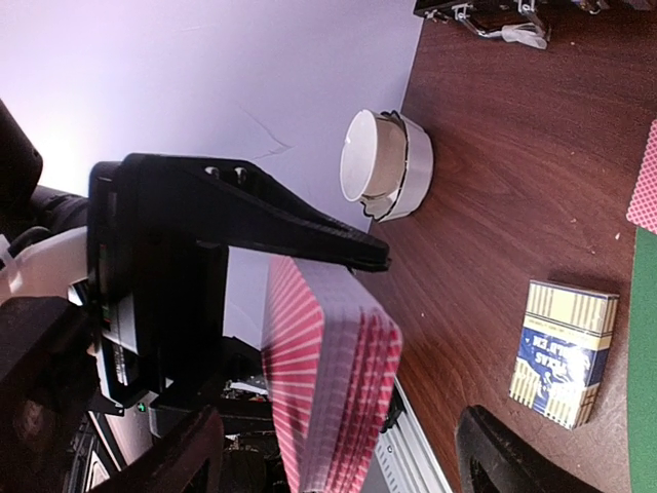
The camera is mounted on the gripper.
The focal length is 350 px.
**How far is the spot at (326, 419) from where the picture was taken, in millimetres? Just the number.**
73

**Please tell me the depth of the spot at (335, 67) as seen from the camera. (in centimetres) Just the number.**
47.4

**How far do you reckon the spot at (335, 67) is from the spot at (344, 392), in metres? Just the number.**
0.499

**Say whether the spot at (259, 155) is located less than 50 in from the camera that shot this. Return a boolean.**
true

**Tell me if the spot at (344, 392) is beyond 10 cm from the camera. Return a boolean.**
false

